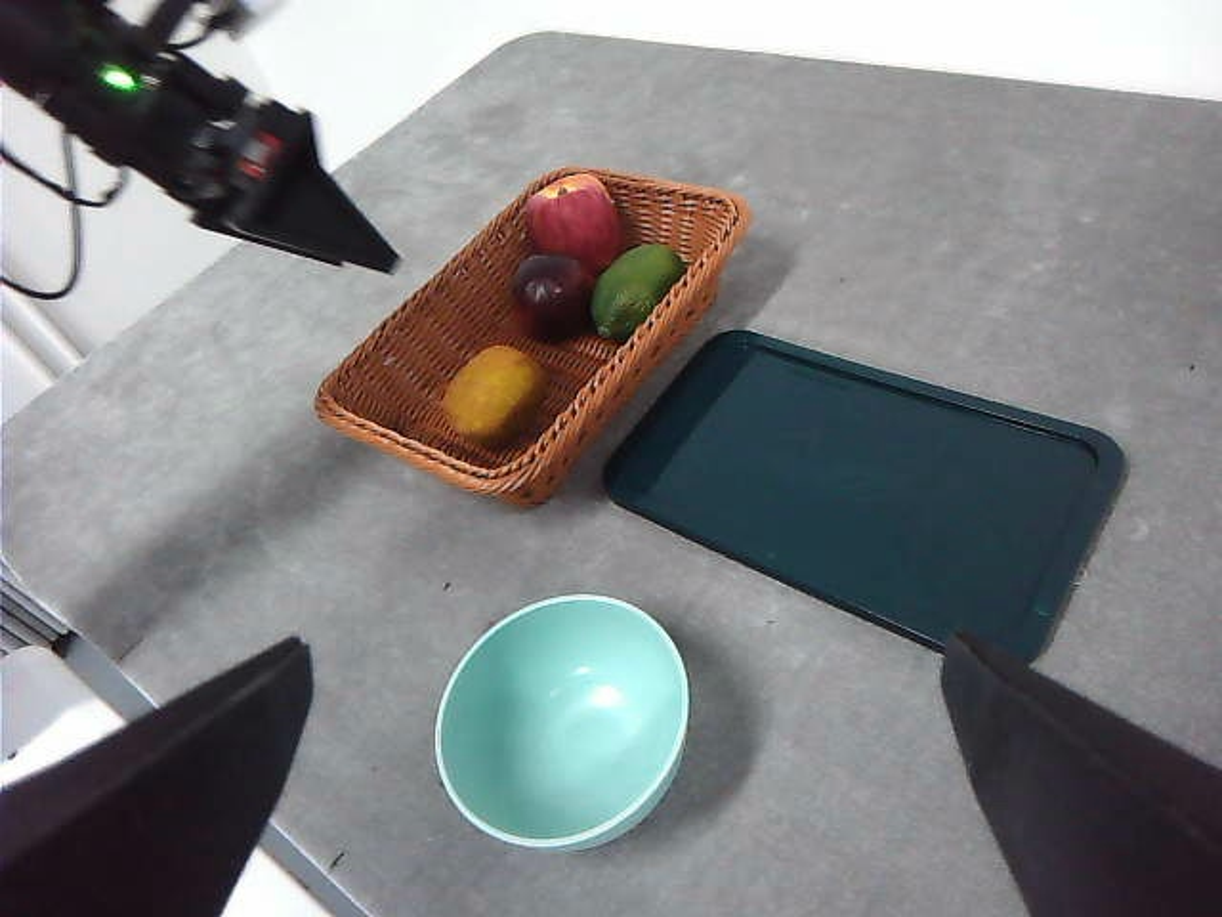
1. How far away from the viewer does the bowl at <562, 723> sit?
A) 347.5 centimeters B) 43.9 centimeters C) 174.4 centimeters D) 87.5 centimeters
B)
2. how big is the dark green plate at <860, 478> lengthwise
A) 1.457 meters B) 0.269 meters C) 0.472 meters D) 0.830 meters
B)
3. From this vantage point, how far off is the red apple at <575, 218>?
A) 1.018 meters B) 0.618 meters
B)
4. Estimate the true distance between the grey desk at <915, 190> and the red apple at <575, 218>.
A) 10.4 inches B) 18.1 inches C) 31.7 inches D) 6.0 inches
A)
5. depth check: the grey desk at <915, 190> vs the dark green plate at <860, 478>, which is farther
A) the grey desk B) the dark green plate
A)
